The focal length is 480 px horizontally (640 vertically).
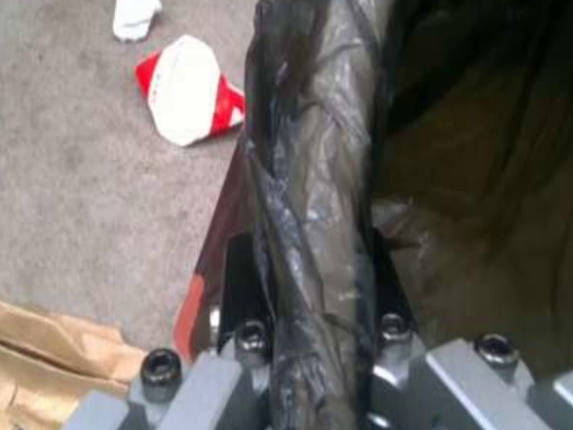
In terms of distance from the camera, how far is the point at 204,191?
550mm

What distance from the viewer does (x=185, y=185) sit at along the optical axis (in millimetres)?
542

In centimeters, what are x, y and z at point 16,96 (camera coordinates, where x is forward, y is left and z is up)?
(53.9, 31.7, 10.4)

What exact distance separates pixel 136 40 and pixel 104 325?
1.143 feet

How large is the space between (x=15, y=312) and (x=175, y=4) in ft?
1.54

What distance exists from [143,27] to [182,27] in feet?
0.19

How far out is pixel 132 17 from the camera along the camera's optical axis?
0.66 m

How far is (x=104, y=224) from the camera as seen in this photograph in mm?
486

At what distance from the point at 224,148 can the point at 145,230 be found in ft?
0.47

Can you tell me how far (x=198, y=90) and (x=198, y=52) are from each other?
0.116 ft

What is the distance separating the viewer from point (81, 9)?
0.66 m

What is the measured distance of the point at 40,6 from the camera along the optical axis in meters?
0.64

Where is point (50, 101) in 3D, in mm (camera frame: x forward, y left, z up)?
(548, 279, 100)

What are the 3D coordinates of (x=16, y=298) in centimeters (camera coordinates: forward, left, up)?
(42.5, 24.9, -5.8)

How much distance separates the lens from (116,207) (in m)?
0.50

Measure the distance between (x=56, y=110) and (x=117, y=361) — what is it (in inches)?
10.48

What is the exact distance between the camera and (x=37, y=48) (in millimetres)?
593

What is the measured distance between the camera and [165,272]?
0.48 meters
